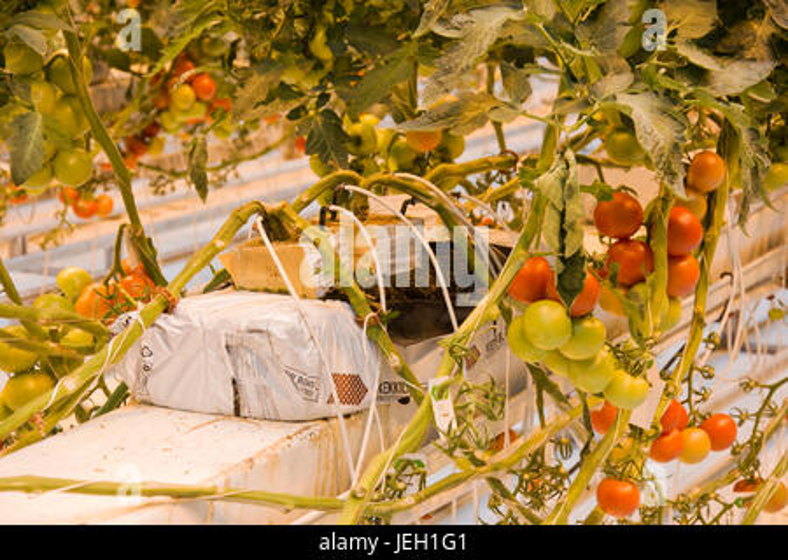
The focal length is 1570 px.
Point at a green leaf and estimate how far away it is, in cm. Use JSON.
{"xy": [457, 114], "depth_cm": 183.6}
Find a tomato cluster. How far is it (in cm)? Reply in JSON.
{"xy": [393, 149], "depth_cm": 244.7}
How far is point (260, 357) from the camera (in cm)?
199.7
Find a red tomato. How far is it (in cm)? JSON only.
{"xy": [683, 231], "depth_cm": 197.1}
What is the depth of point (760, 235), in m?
3.176
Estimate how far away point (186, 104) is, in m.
2.777
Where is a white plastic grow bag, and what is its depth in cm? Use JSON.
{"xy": [253, 357], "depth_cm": 200.0}
